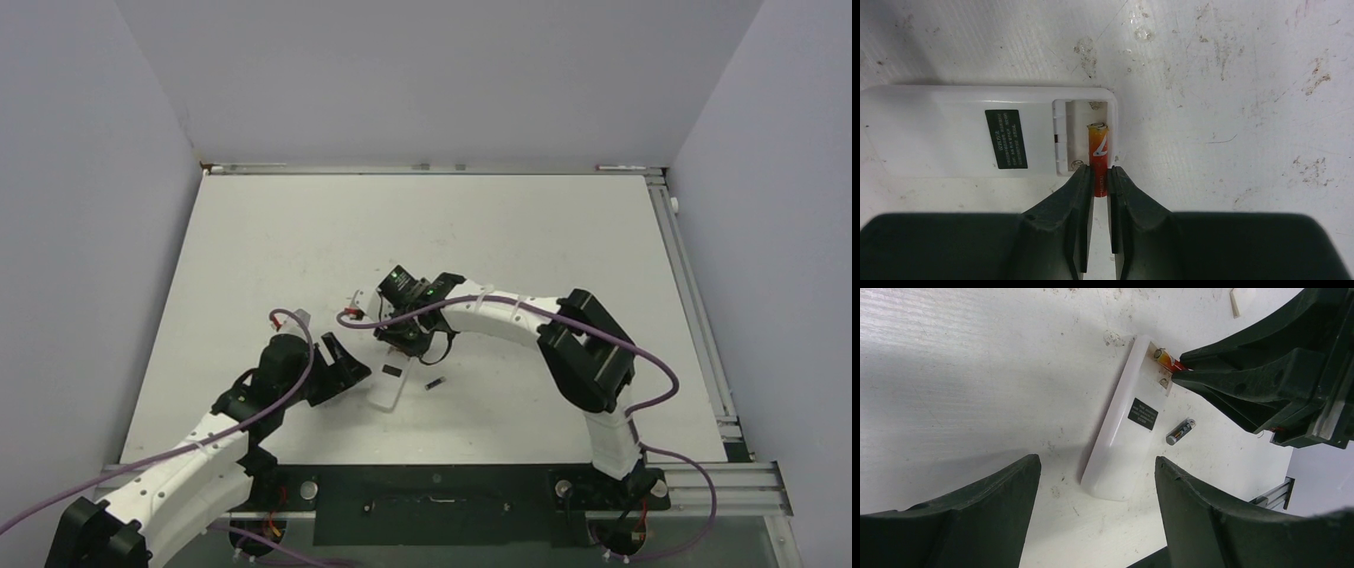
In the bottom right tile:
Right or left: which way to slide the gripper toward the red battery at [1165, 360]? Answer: Right
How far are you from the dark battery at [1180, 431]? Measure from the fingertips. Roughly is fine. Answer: Approximately 6 in
